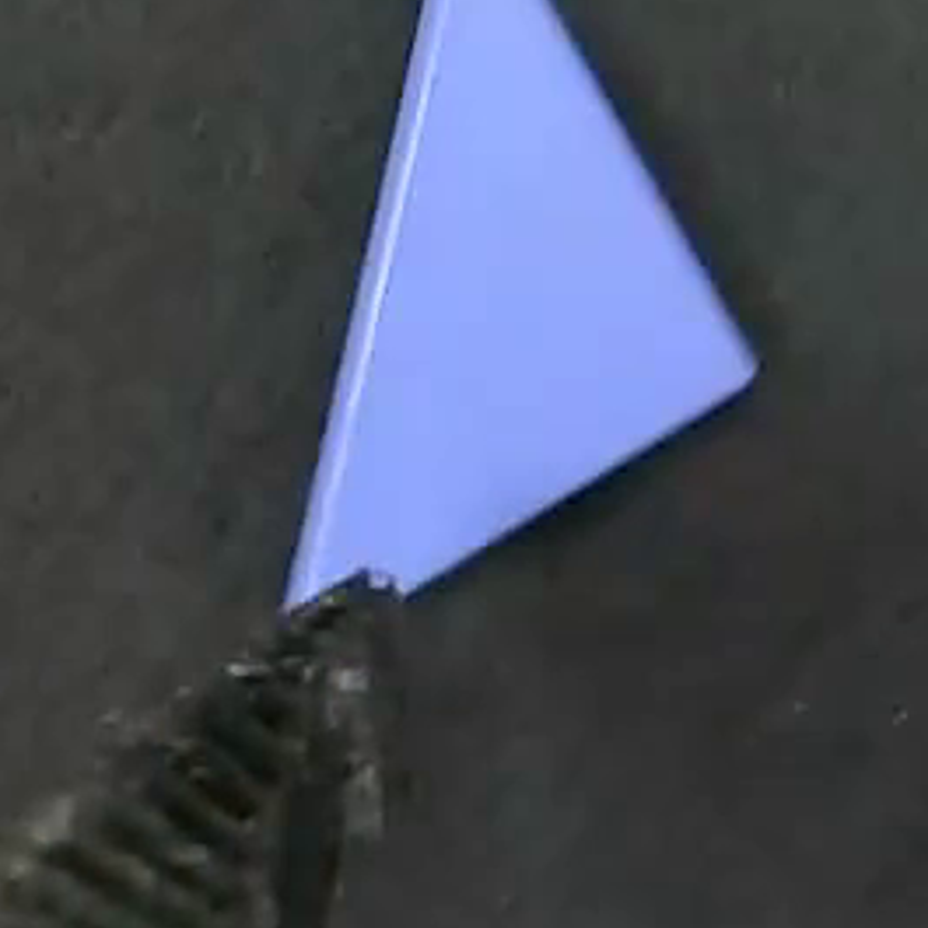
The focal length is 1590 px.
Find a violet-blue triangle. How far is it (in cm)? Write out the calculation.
Position in the image: (513, 278)
Edge pixels: (370, 233), (732, 316)
Size in pixels = sqrt((732 - 370)**2 + (316 - 233)**2) = 371 px
True size ~ 3.3 cm
Distance = focal length * true size / size in pixels = 1590 * 3.3 / 371 = 14.1 cm
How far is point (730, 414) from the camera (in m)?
0.152
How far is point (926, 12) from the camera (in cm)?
14.4
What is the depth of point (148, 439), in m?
0.145
